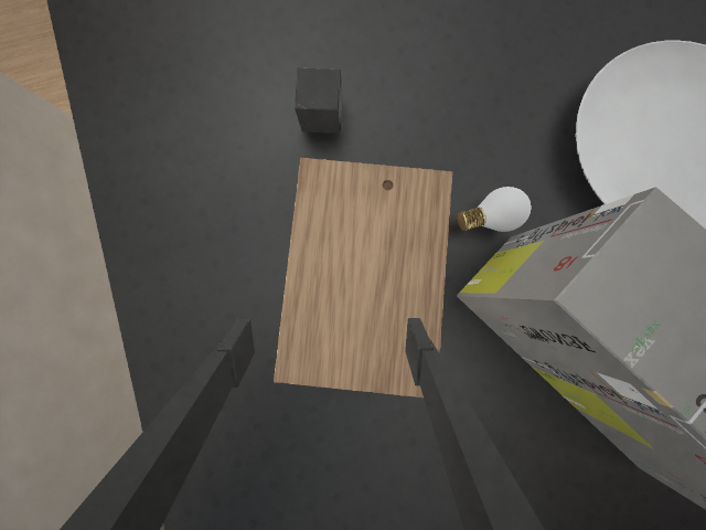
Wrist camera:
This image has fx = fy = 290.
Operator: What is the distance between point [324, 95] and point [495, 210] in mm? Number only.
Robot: 169
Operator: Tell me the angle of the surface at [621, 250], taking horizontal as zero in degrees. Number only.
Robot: 0
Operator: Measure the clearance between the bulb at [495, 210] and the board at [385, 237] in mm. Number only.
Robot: 7
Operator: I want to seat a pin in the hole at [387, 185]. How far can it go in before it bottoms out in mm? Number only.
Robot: 7
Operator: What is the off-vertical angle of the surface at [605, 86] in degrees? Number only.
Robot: 66
